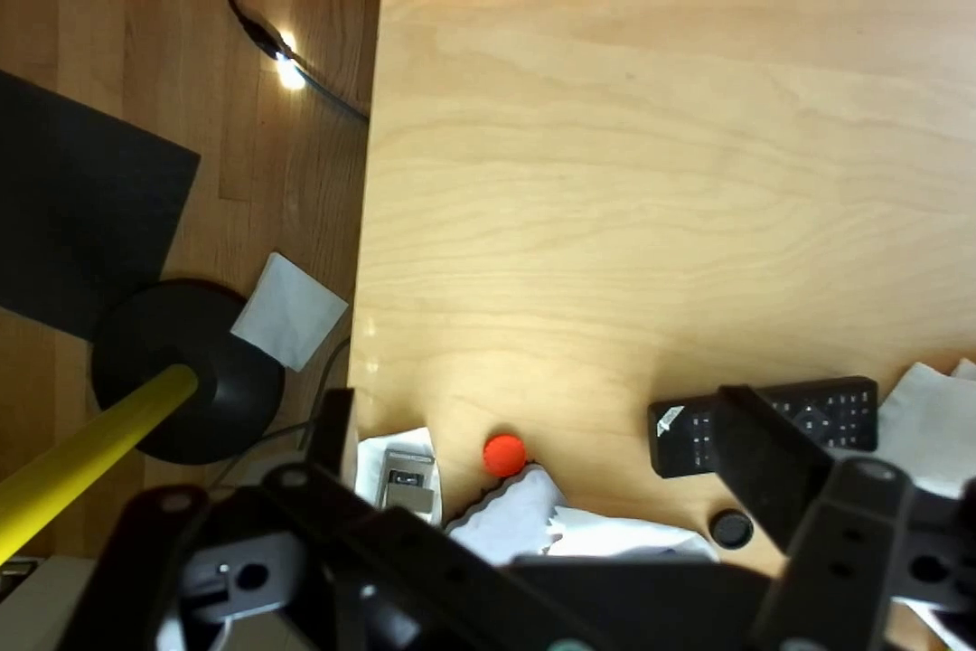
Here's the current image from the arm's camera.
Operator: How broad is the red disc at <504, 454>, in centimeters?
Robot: 3.3
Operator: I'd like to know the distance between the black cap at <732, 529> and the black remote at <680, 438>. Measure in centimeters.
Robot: 9.8
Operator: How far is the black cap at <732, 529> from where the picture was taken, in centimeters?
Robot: 50.3
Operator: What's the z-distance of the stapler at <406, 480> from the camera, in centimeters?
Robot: 48.0
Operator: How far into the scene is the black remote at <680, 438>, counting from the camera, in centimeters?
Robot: 46.7
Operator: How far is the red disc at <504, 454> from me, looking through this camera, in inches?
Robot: 19.2
